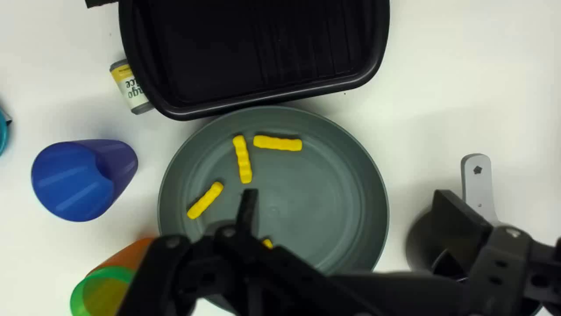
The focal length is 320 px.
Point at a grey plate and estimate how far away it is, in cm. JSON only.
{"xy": [322, 211], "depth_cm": 37.8}
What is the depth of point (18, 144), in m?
0.374
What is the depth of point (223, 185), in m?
0.371
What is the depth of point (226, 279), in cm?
11.6
